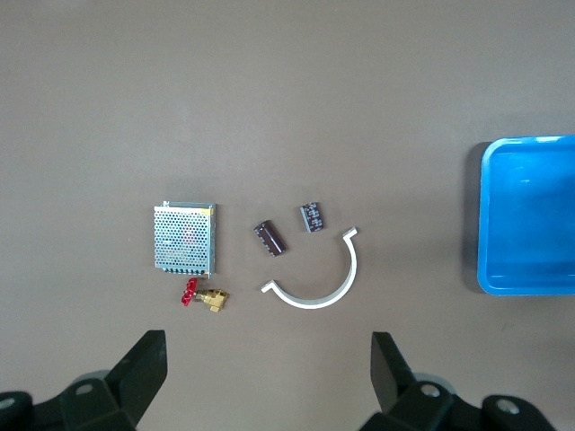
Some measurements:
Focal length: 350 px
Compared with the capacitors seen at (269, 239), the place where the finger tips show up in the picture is lower.
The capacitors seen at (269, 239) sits 44.7 cm from the gripper's fingertips.
